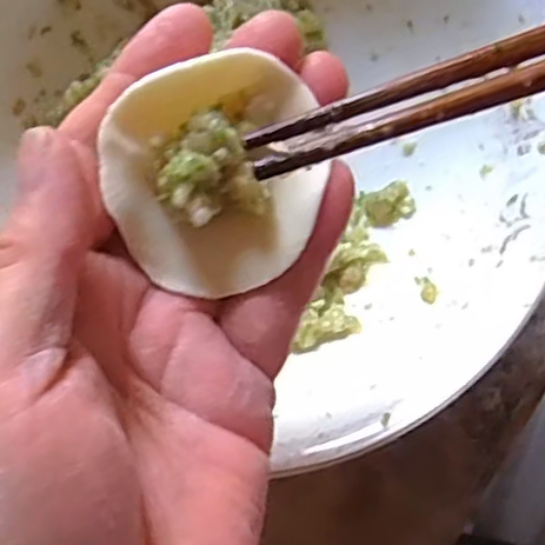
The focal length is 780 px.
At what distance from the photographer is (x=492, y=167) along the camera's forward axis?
0.865 feet

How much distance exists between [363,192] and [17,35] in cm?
14.0

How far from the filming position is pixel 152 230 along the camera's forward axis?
0.586 feet

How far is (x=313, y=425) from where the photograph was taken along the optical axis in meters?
0.226

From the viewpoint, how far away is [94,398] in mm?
144

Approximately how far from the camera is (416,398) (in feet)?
0.734

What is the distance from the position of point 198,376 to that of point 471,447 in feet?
0.493

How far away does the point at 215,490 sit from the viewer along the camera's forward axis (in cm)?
16.7

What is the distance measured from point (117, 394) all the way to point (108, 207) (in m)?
0.042

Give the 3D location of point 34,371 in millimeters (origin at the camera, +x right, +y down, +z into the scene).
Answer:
(-42, 17, 136)

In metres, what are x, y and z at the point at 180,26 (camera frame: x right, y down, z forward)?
(-0.021, -0.057, 0.179)

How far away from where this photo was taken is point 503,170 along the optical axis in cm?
25.8

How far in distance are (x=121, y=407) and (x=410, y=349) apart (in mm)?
104

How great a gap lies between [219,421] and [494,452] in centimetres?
15.3

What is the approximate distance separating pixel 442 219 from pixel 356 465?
92 mm

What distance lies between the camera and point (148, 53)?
6.95 inches

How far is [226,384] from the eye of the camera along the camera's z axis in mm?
175

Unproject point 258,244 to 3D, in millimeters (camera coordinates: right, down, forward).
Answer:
(-3, -7, 179)
